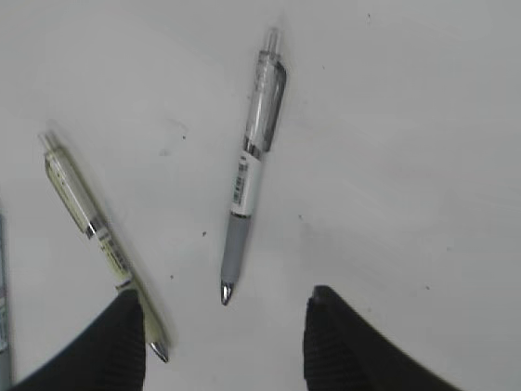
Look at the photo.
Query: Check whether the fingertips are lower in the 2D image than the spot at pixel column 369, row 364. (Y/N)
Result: N
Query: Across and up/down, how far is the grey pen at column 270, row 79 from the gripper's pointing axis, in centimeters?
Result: right 2.7 centimeters; up 3.6 centimeters
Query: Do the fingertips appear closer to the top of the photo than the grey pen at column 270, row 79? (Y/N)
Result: N
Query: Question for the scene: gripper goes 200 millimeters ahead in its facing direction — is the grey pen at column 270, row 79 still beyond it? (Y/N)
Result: N
